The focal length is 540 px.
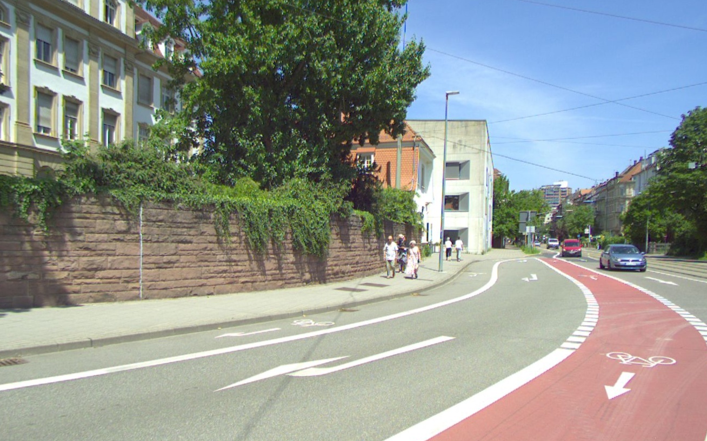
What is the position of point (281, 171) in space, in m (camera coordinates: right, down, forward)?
(-3.01, -1.96, 22.21)

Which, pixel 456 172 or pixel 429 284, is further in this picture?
pixel 456 172

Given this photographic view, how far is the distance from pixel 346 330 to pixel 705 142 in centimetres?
6163

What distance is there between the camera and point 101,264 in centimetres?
1115

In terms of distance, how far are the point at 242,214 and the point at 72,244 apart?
4626mm

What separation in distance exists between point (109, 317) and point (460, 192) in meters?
52.2

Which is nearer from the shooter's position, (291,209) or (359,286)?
(291,209)

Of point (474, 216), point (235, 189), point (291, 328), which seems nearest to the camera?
point (291, 328)

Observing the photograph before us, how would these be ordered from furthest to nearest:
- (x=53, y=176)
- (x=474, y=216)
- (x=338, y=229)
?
(x=474, y=216)
(x=338, y=229)
(x=53, y=176)

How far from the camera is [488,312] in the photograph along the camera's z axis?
40.8ft

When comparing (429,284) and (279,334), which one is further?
(429,284)

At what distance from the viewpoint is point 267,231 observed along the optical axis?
14.9 m

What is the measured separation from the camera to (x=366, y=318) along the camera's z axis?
11010mm

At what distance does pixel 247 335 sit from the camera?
8.78 m

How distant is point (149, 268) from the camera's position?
12.0 meters

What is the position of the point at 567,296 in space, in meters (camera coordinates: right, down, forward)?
(6.26, 2.16, 16.62)

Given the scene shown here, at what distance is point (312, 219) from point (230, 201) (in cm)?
346

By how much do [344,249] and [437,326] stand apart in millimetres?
9486

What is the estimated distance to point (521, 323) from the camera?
1067cm

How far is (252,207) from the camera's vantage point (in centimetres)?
1449

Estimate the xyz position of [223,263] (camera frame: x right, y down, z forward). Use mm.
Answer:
(-3417, 1086, 13779)

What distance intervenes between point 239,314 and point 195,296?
2721 mm

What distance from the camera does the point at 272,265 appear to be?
1534 centimetres
